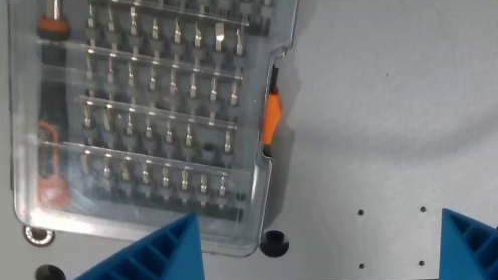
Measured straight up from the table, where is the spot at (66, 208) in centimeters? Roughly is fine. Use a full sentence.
Measured up from the table, the spot at (66, 208) is at 2 centimetres.

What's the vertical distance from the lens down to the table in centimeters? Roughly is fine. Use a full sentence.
The lens's height over the table is 32 centimetres.

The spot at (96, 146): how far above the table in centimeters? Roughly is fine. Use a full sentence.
The spot at (96, 146) is 2 centimetres above the table.

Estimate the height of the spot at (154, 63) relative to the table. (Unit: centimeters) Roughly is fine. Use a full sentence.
The spot at (154, 63) is 2 centimetres above the table.

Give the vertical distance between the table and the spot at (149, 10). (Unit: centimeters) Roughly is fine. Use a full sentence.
Measured up from the table, the spot at (149, 10) is at 2 centimetres.

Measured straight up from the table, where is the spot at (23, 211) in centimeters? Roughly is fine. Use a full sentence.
The spot at (23, 211) is 2 centimetres above the table.

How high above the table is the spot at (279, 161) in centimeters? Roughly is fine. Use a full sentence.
Measured up from the table, the spot at (279, 161) is at 0 centimetres.

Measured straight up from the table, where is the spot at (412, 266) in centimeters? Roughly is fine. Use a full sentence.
Measured up from the table, the spot at (412, 266) is at 0 centimetres.

